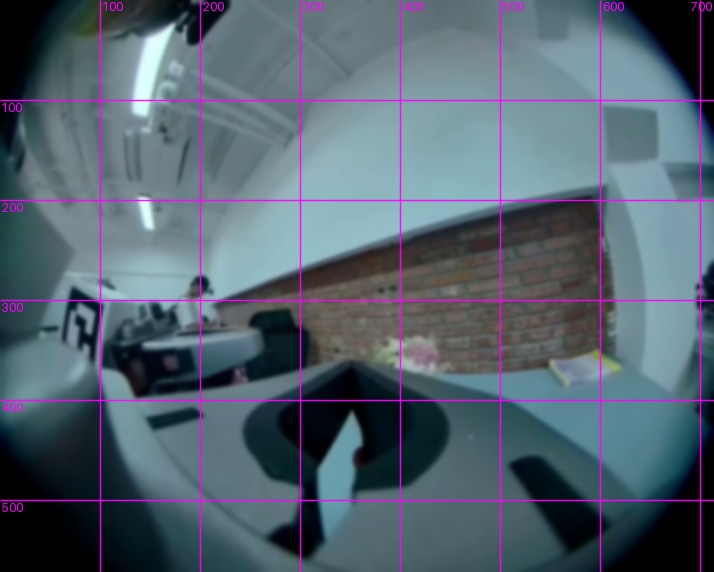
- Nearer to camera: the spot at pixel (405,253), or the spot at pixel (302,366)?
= spot at pixel (405,253)
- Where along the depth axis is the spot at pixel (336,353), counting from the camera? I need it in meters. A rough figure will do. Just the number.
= 1.08
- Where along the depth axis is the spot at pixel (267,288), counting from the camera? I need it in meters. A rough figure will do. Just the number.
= 1.69
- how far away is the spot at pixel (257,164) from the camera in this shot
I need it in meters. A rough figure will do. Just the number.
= 1.90
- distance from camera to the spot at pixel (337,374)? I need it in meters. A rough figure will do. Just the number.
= 0.09
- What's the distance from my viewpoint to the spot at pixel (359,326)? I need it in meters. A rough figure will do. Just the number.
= 0.98
